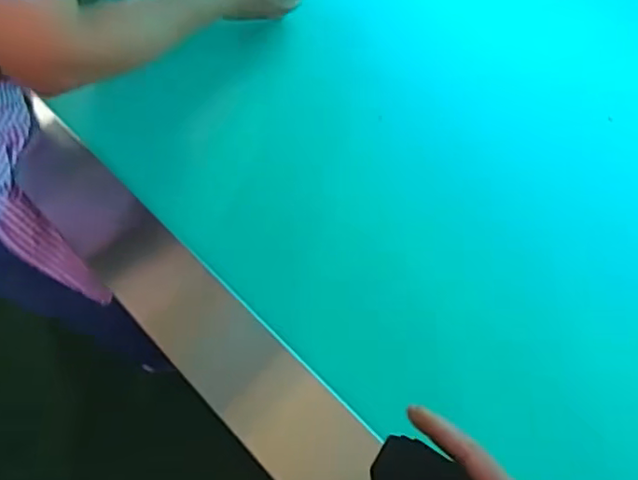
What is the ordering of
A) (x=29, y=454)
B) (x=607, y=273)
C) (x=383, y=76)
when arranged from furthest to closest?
(x=29, y=454)
(x=383, y=76)
(x=607, y=273)

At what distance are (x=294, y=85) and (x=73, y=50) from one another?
0.365 meters

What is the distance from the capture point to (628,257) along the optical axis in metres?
0.802

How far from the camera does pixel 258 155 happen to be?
2.930ft

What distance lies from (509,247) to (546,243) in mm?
59

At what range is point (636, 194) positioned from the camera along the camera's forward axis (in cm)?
80.2

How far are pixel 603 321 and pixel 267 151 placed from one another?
0.590 meters

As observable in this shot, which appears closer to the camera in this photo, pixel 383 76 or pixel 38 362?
pixel 383 76

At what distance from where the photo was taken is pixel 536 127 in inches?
34.04

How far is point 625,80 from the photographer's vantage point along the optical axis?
79.6 centimetres

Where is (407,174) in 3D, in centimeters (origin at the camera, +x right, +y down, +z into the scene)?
(15.5, -11.6, 93.4)

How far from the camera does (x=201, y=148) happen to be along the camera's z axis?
33.64 inches

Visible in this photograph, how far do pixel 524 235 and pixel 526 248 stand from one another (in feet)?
0.071

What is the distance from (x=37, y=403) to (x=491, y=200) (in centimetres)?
141.0

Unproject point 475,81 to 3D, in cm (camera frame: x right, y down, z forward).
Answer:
(26.9, -27.2, 89.4)

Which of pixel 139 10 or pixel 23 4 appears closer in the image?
pixel 23 4

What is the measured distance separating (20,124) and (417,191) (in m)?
0.606

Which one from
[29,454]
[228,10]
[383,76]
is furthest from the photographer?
[29,454]

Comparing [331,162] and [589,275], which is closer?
[589,275]

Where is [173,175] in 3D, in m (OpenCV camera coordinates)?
(-0.217, -0.100, 0.840)

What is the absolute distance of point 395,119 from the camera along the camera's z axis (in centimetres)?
92.5

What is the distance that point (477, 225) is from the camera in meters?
0.906

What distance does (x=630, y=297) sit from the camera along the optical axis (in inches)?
31.12
